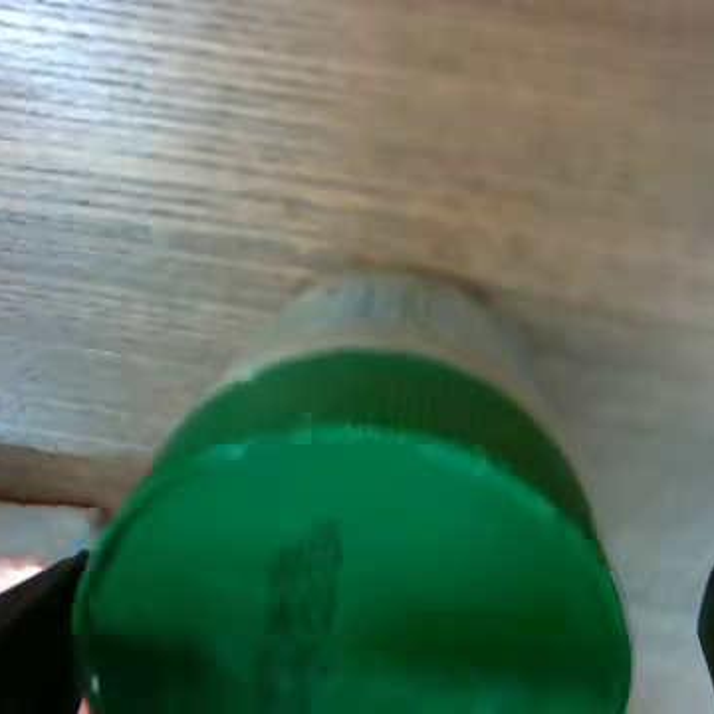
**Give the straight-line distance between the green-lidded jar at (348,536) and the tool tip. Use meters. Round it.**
0.03 m.

